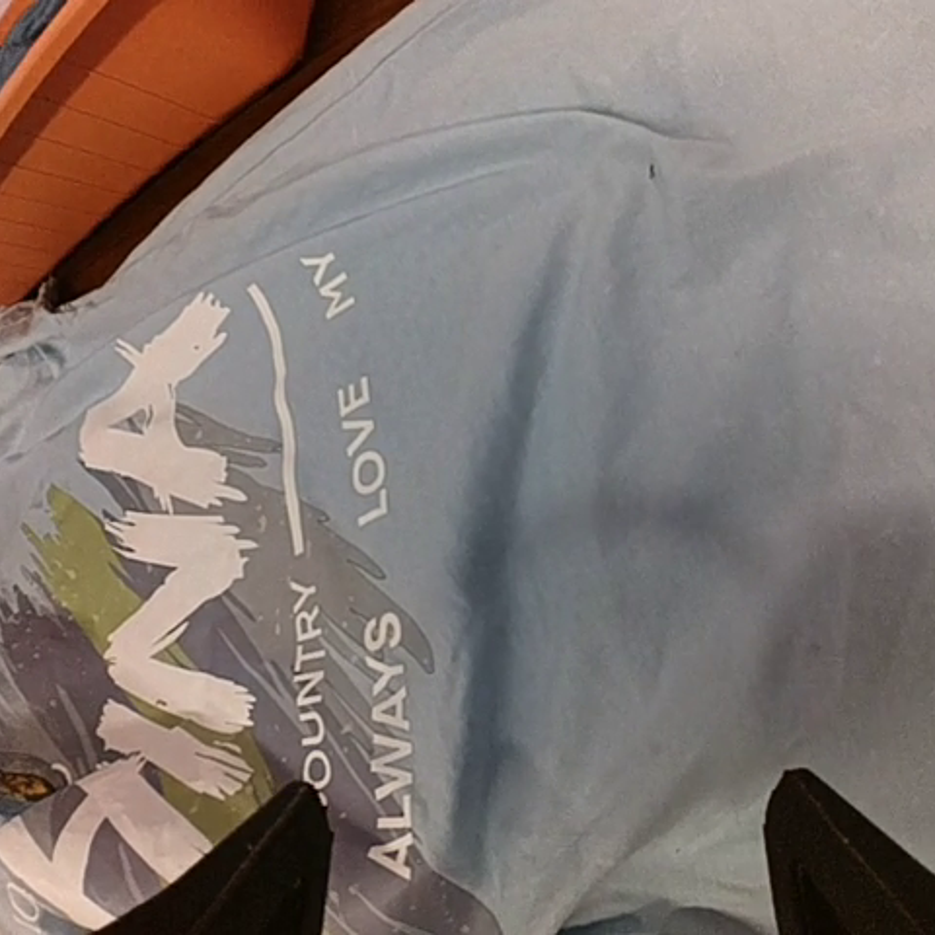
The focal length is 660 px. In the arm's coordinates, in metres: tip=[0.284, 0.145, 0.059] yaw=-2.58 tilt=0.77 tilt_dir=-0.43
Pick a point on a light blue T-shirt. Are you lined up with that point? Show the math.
Light blue T-shirt: pixel (618, 423)
Going straight down, the gripper lands at: (650, 752)
Error right in the image ≈ -0.004 m
Error up in the image ≈ 0.074 m
Image right, in the arm's axes = (cos(yaw), sin(yaw)) = (cos(-2.58), sin(-2.58)) = (-0.846, -0.533)
Image up, in the arm's axes = (-sin(yaw), cos(yaw)) = (0.533, -0.846)
Move = error right × image right + error up × image up = -0.004 × (-0.846, -0.533) + 0.074 × (0.533, -0.846) = (0.043, -0.060) m
Target = tip + move = (0.284, 0.145) + (0.043, -0.060) = (0.327, 0.085) m
Length of the move = √(0.043² + (-0.060)²) = 0.074 m
Lined up (within 0.02 m)? 0.074 ≥ 0.02, so no
